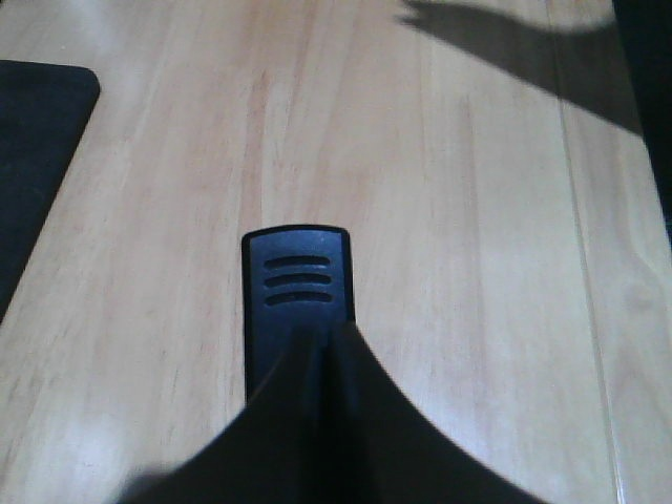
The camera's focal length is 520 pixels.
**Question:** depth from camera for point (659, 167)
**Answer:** Somewhere near 25.9 cm.

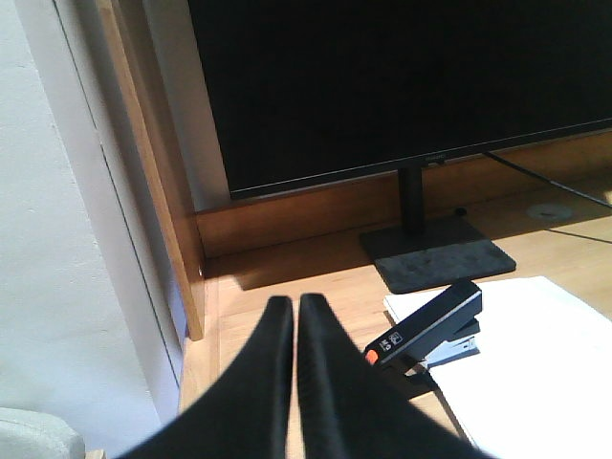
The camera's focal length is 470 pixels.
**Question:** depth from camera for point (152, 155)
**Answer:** Somewhere near 50.7 cm.

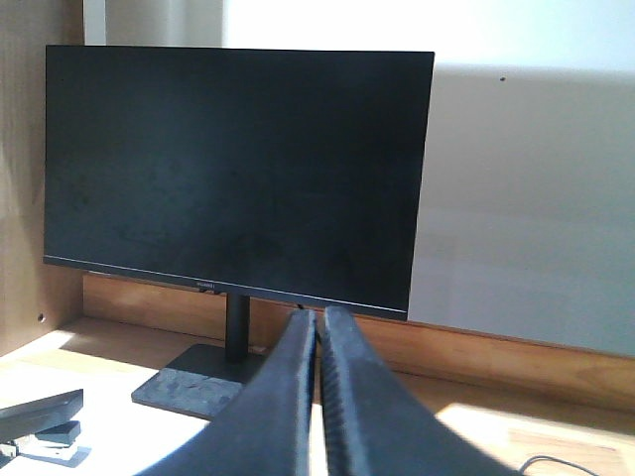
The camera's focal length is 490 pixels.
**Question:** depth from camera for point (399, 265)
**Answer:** Somewhere near 58.4 cm.

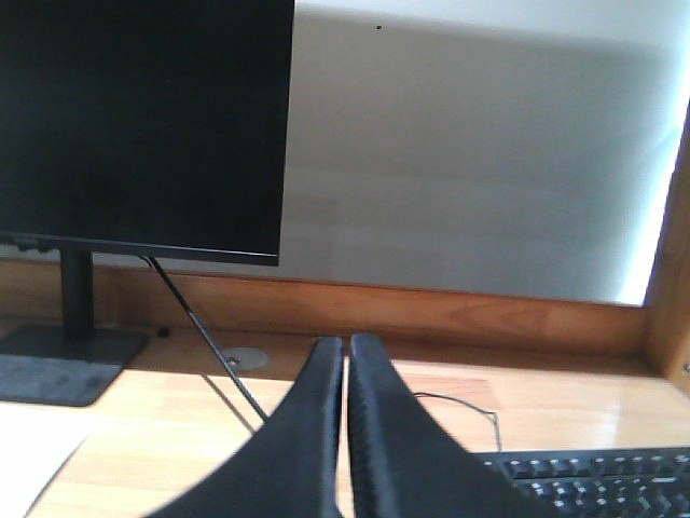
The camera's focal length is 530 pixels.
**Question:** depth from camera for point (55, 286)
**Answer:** Somewhere near 74.8 cm.

